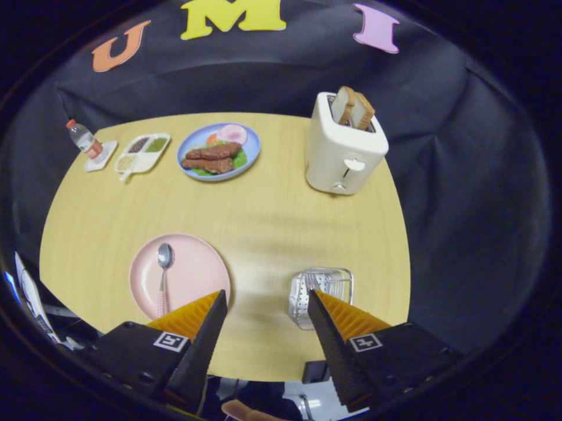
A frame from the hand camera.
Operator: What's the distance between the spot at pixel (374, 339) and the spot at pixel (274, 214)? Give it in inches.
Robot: 13 in
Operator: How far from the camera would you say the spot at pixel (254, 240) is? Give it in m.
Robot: 0.34 m
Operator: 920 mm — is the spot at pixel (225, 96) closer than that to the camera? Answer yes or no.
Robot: Yes
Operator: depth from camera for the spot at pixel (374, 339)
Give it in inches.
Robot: 2 in
